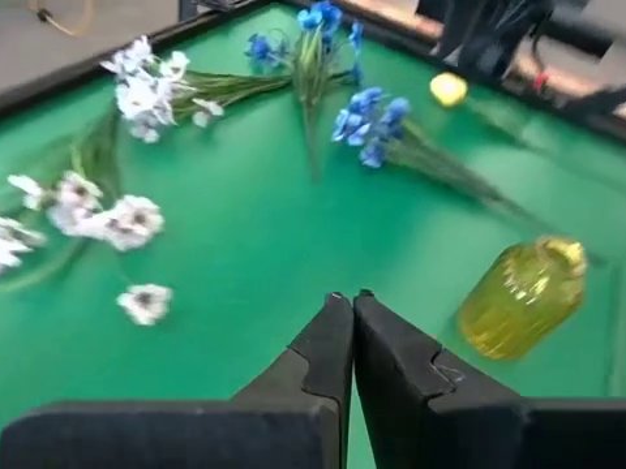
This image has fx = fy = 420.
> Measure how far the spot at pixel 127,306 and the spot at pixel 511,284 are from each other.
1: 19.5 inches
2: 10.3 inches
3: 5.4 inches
2
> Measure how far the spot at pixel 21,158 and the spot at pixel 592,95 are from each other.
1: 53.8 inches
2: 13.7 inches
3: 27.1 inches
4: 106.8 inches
3
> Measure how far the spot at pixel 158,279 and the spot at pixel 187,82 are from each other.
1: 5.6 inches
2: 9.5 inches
2
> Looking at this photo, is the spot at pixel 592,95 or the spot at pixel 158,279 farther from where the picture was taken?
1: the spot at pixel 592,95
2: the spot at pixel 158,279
1
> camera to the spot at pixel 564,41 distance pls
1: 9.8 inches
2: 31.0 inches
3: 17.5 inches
2
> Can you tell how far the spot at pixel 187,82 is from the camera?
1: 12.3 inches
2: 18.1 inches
2
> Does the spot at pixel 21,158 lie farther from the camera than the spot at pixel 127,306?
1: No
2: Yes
2
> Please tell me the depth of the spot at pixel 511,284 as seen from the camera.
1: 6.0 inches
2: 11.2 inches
2
